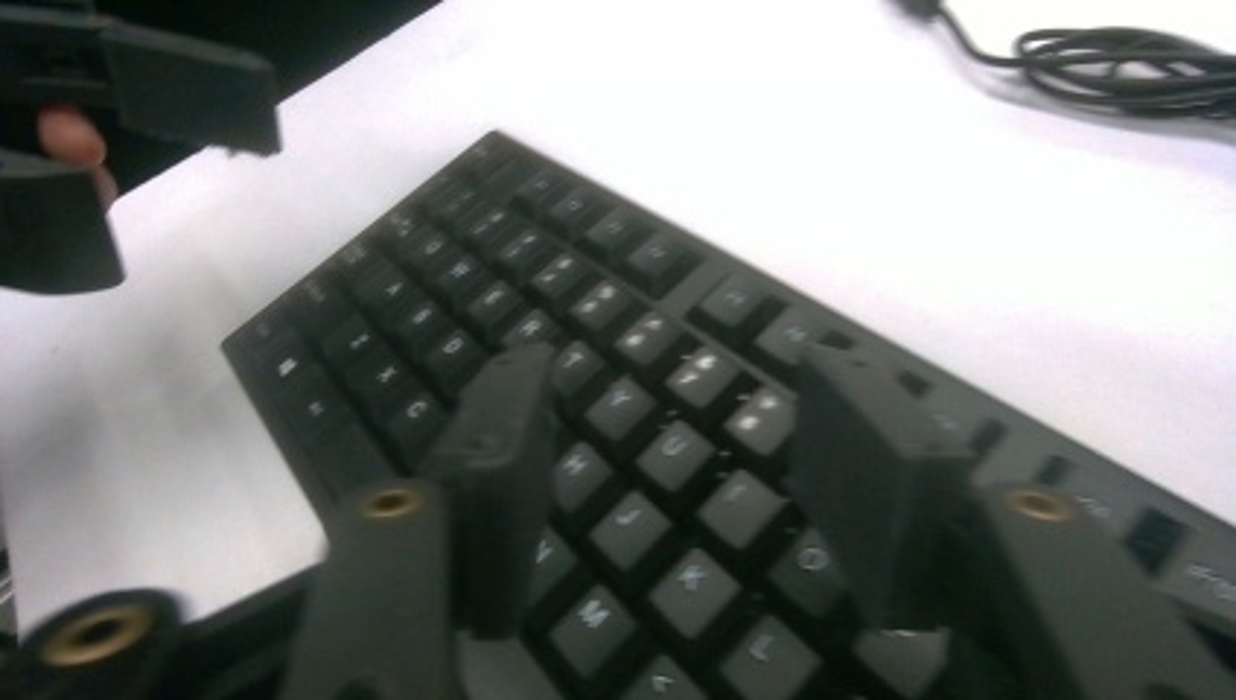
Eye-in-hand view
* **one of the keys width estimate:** 0.5 inches
